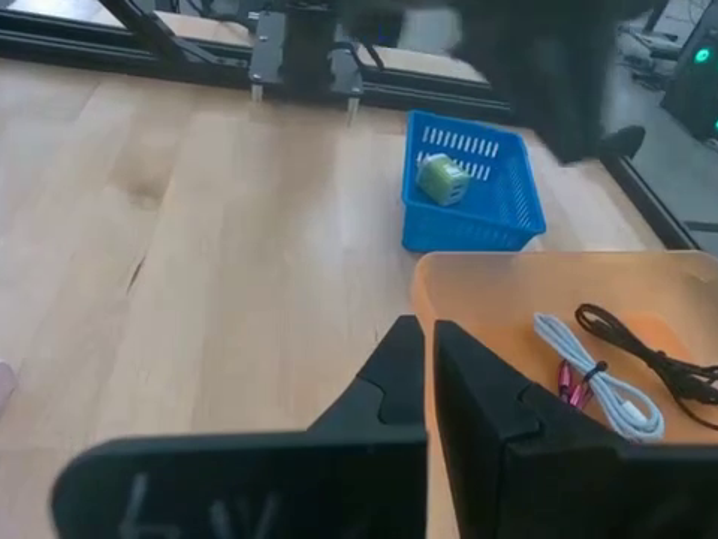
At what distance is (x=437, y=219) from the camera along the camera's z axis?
14.43 inches

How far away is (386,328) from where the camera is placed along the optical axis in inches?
13.50

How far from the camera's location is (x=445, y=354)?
3.40 inches

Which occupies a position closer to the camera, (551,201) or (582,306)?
(582,306)

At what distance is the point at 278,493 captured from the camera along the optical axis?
36 millimetres

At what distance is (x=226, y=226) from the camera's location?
38.7 cm

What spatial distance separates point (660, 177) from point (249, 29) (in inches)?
100.26

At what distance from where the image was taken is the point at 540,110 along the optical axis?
0.757 feet

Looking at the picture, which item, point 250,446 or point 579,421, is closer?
point 250,446

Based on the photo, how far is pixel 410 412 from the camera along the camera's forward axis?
0.065 metres

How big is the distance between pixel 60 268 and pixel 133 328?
0.235 ft

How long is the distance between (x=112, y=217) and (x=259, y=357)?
0.166m

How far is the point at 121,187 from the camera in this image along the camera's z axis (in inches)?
15.65

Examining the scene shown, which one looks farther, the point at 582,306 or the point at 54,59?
the point at 54,59

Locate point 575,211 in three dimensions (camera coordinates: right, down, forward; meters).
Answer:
(0.226, -0.060, 0.494)

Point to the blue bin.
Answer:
(468,189)

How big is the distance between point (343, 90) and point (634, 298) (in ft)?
1.196

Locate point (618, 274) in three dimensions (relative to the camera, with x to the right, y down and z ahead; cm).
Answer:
(19.8, 0.4, 35.8)
